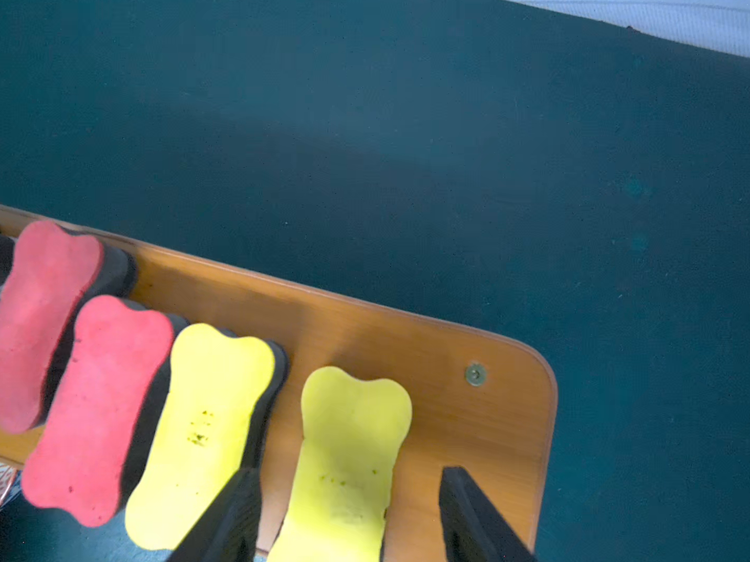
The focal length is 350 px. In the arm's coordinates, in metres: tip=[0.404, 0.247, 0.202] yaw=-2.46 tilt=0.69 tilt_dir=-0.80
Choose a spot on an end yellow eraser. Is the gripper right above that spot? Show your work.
End yellow eraser: pixel (344, 438)
Going straight down, the gripper lands at: (354, 480)
Gap right in the image ≈ -0.004 m
Gap up in the image ≈ 0.011 m
Image right, in the arm's axes = (cos(yaw), sin(yaw)) = (cos(-2.46), sin(-2.46)) = (-0.777, -0.630)
Image up, in the arm's axes = (-sin(yaw), cos(yaw)) = (0.630, -0.777)
Move = gap right × image right + gap up × image up = -0.004 × (-0.777, -0.630) + 0.011 × (0.630, -0.777) = (0.010, -0.006) m
New position = tip + move = (0.404, 0.247) + (0.010, -0.006) = (0.414, 0.241) m
Length of the move = √(0.010² + (-0.006)²) = 0.012 m
Lined up (within 0.02 m)? 0.012 < 0.02, so yes
